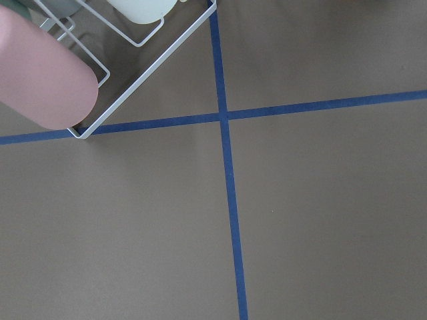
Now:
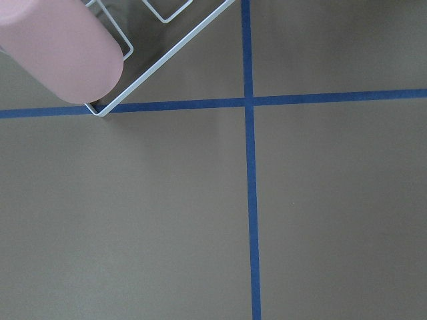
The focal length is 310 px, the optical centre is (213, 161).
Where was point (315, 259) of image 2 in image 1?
[297, 264]
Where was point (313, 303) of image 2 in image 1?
[298, 308]
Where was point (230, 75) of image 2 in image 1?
[204, 91]
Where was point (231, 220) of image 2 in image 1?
[214, 231]
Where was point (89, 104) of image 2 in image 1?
[72, 127]
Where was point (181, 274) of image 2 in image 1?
[168, 286]
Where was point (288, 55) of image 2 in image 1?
[258, 69]
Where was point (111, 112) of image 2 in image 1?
[92, 134]
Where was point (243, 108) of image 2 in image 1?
[218, 122]
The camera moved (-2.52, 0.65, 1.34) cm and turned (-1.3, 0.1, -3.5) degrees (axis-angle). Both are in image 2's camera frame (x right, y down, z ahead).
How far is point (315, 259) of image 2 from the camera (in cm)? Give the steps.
Match in image 1: (297, 264)
Lens distortion: small
Corrected for the turn = (297, 264) rotated by (1.3, -0.1, 3.5) degrees = (290, 261)
Parallax in x = 290 - 315 = -25 px
Pixels from centre = 290 - 213 = 77 px
Depth = (focal length * move right - pixels from centre * move ahead) / parallax = (310 * (-2.52) - 77 * 1.34) / (-25) = (-781.2 - 103.18) / (-25) = -884.38 / (-25) = 35.4 cm
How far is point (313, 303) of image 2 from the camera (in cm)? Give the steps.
Match in image 1: (298, 308)
Lens distortion: small
Corrected for the turn = (298, 308) rotated by (1.3, -0.1, 3.5) degrees = (288, 304)
Parallax in x = 288 - 313 = -25 px
Pixels from centre = 288 - 213 = 75 px
Depth = (focal length * move right - pixels from centre * move ahead) / parallax = (310 * (-2.52) - 75 * 1.34) / (-25) = (-781.2 - 100.5) / (-25) = -881.7 / (-25) = 35.3 cm
